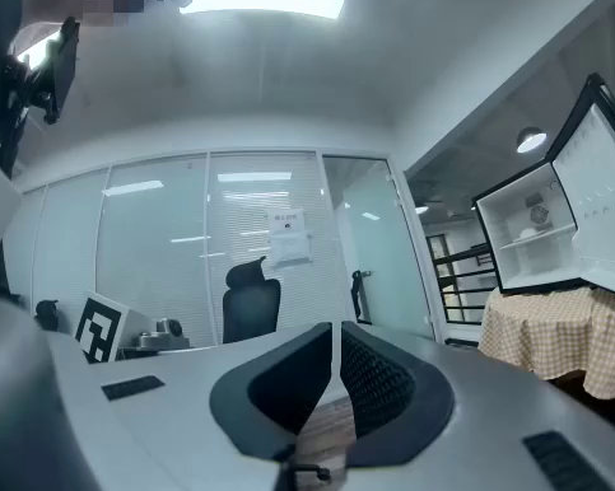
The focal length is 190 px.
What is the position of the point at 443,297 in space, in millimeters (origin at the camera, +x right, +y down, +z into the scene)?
(1637, 664, 1982)

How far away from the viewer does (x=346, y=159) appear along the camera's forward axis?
2055mm

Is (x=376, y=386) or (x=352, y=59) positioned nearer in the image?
(x=376, y=386)

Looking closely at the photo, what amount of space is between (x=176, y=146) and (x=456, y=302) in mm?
3509

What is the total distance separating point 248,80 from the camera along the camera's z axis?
1.89 m

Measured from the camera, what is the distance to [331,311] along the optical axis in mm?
1613

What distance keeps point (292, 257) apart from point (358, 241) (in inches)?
46.67

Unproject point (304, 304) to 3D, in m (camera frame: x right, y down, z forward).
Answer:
(-0.027, 0.492, 1.585)

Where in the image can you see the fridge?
(536,237)

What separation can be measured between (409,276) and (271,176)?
5.985ft

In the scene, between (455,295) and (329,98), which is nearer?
(455,295)

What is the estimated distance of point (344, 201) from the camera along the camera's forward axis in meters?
2.48

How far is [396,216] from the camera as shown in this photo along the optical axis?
2.09 metres

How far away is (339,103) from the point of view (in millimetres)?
2182

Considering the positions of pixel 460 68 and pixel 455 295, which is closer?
pixel 460 68

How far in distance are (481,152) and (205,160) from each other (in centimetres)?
424.9

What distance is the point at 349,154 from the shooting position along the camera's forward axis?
2.01m

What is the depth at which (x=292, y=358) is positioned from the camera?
0.07 meters
